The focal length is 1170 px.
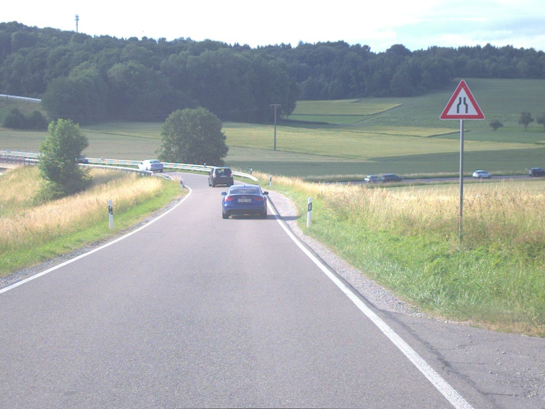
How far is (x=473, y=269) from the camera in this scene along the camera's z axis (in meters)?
18.8

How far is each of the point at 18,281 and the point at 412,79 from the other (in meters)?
8.08

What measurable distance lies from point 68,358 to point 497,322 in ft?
17.0

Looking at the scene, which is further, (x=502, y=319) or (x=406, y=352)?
(x=502, y=319)

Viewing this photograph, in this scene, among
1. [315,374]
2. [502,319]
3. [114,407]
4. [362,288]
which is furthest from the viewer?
[362,288]

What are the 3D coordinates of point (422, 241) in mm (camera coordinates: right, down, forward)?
(3375, 836, 26383)

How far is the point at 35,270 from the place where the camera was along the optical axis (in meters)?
21.4

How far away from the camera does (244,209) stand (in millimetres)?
46010

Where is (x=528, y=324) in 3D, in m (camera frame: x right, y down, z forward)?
(2.77, 1.29, 12.69)

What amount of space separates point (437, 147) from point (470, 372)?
41.5ft

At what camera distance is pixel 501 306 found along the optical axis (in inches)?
555

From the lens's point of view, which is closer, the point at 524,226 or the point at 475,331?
the point at 475,331

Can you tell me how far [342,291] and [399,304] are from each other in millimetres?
1216

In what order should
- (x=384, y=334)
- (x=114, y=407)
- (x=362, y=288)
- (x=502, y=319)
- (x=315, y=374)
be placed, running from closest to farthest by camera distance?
(x=114, y=407), (x=315, y=374), (x=384, y=334), (x=502, y=319), (x=362, y=288)

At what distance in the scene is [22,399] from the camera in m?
8.23

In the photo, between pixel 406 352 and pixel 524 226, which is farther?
pixel 524 226

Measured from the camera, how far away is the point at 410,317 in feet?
46.1

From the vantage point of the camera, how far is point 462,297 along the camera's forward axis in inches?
622

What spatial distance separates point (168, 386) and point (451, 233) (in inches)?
648

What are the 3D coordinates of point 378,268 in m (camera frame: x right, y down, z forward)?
(1.87, 1.11, 20.65)

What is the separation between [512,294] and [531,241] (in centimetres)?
324

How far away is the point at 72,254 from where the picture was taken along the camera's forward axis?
26.2 meters

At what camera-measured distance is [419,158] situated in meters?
22.0
